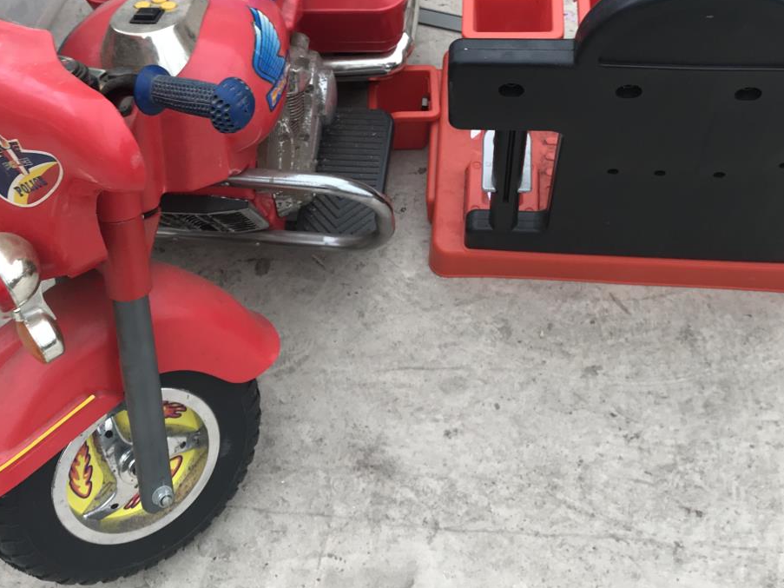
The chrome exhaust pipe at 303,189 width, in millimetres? I'd estimate 59mm.
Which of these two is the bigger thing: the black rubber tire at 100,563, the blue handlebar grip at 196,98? Going with the black rubber tire.
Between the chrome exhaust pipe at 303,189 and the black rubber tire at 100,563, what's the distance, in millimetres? Estimated: 335mm.
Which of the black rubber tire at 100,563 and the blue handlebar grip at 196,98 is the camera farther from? the black rubber tire
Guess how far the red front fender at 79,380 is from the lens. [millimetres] About 984mm from the camera.
